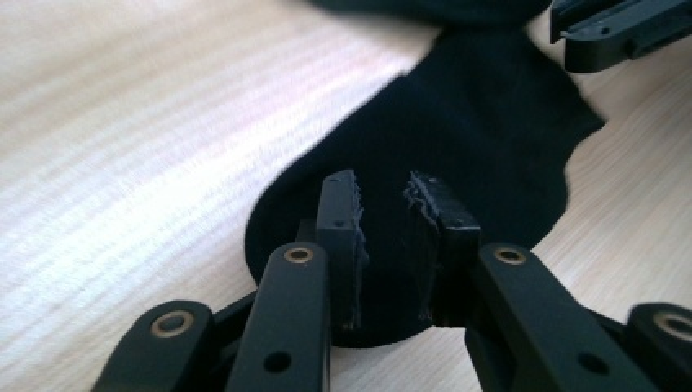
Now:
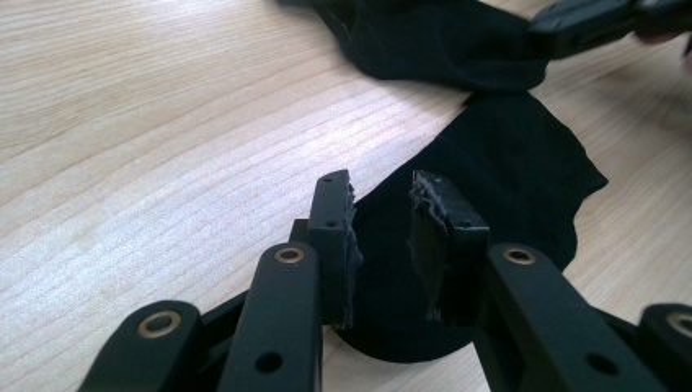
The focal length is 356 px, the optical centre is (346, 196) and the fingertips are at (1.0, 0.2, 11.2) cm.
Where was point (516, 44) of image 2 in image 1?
out of view
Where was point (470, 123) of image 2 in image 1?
[444, 63]
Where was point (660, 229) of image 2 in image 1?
[660, 173]
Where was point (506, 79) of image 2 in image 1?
[487, 11]
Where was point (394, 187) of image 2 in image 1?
[365, 137]
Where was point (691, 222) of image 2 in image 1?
[691, 165]
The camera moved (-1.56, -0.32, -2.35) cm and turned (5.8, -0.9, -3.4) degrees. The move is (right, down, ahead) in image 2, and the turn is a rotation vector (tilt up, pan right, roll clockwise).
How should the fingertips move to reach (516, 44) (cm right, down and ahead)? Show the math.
In image 1: out of view, so can't triangulate
Depth by eye ≈ 19.0 cm
Right of the camera ≈ 9.2 cm
Down from the camera ≈ -8.2 cm
Offset = (right, down, depth) − fingertips = (9.2, -8.2, 19.0) − (1.0, 0.2, 11.2) = (8.2, -8.4, 7.8) cm
Is that point where the fingertips would close? no
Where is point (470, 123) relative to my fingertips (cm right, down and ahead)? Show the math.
In image 1: (444, 63)
Lens distortion: small
Corrected for the turn = (444, 63) rotated by (-5.8, 0.9, 3.4) degrees = (453, 108)
Disparity in x = 453 − 470 = -17 px
Pixels from centre = 453 − 346 = 107 px
Depth = (focal length × move right − pixels from centre × move ahead) / disparity = (356 × (-1.56) − 107 × (-2.35)) / (-17) = (-555.36 − (-251.45)) / (-17) = -303.91 / (-17) = 17.9 cm
Right of the camera = (x − centre x) × depth / focal length = (470 − 346) × 17.9 / 356 = 6.2 cm
Down from the camera = (y − centre y) × depth / focal length = (123 − 196) × 17.9 / 356 = -3.7 cm
Offset = (right, down, depth) − fingertips = (6.2, -3.7, 17.9) − (1.0, 0.2, 11.2) = (5.2, -3.9, 6.7) cm
Is that point where the fingertips would close? no
